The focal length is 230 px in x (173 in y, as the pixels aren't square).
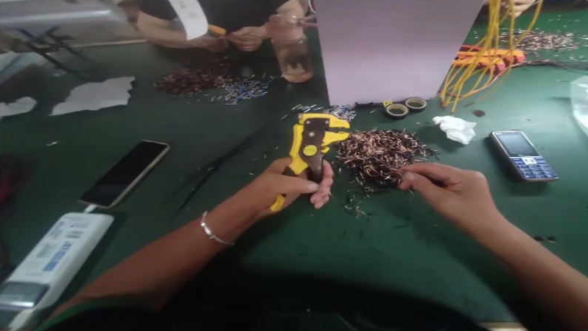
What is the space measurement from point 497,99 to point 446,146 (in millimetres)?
211

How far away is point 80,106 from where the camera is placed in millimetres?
668

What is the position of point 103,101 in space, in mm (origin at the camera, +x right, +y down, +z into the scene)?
(-494, -231, 669)

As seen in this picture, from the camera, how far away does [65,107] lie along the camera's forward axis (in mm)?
673

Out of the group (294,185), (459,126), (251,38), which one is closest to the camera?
(294,185)

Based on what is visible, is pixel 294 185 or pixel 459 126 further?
pixel 459 126

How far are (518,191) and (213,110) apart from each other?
2.099ft

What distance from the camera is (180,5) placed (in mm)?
205

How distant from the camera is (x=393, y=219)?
362mm

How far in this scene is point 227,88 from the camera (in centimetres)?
60.6

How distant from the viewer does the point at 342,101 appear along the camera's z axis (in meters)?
0.49

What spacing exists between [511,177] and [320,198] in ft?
1.07

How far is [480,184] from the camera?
225 mm

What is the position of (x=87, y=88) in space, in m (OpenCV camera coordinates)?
(-0.581, -0.298, 0.721)

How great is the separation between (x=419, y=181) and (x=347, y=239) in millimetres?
167

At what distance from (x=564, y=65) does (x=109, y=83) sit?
3.997 ft

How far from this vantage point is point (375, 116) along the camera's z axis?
18.23 inches

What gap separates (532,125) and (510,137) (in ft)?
0.30

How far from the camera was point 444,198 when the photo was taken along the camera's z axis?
240 millimetres

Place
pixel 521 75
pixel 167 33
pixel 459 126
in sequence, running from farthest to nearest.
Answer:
pixel 167 33
pixel 521 75
pixel 459 126

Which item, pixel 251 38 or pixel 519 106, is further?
pixel 251 38

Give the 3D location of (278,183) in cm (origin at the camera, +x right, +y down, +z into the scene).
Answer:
(-1.5, 2.5, 29.4)

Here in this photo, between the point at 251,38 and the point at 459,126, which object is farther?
the point at 251,38
